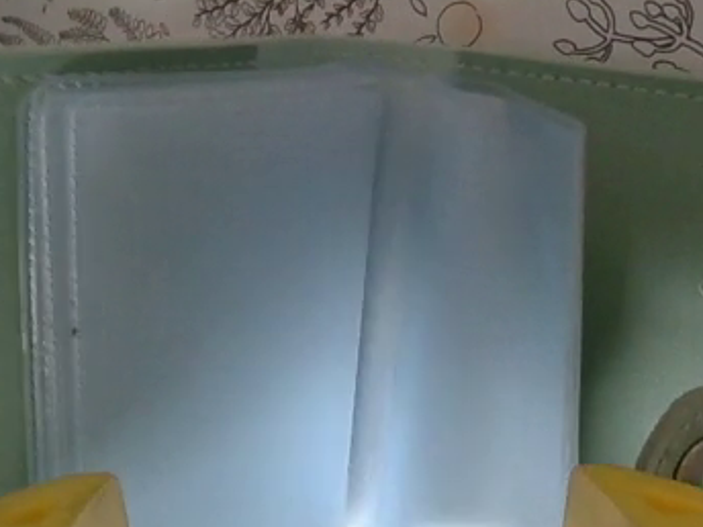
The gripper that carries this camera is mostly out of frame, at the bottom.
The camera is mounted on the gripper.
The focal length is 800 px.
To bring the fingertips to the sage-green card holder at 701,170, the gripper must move 5.6 cm to the right, 2.4 cm up and 4.5 cm forward.
